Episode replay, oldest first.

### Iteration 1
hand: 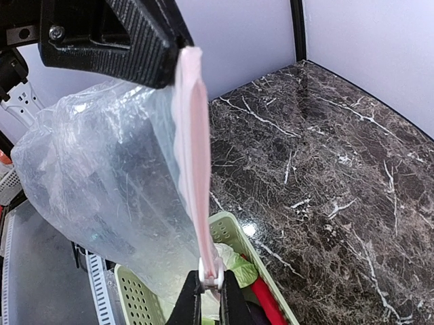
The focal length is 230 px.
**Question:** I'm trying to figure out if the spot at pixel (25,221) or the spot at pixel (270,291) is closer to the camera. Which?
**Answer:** The spot at pixel (270,291).

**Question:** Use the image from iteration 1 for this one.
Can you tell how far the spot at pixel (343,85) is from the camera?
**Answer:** Approximately 23.0 inches.

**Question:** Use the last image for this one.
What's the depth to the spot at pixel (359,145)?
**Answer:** Approximately 17.4 inches.


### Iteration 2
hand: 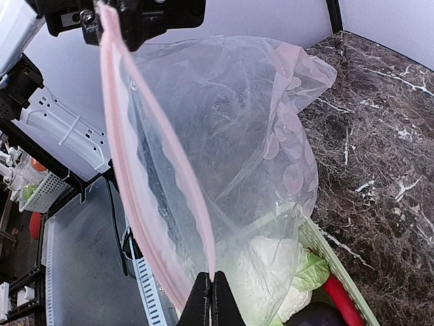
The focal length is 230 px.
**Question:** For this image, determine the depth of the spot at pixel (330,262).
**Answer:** Approximately 9.4 inches.

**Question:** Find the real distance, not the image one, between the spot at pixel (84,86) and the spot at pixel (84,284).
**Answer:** Approximately 19.2 inches.


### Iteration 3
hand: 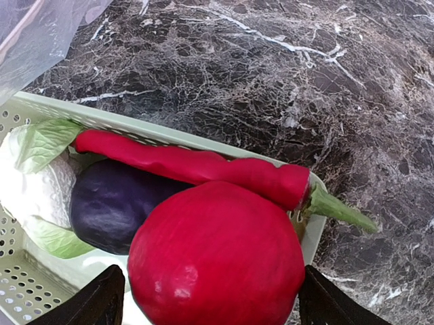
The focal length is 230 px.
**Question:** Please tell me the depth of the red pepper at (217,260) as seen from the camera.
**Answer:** Approximately 2.8 inches.

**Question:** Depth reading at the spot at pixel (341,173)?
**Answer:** Approximately 7.5 inches.

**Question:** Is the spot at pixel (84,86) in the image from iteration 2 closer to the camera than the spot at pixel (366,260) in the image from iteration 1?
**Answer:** No.

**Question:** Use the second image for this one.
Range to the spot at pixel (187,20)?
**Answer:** Approximately 4.8 inches.

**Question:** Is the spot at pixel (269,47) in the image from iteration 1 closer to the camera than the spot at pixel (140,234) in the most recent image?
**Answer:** No.

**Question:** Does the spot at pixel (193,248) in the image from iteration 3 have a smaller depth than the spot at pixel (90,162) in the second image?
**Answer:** Yes.

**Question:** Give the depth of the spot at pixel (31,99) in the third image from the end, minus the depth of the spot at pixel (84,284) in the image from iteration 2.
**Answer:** -5.3 inches.

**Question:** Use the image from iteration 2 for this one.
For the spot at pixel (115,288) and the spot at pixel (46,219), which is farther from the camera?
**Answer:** The spot at pixel (46,219).

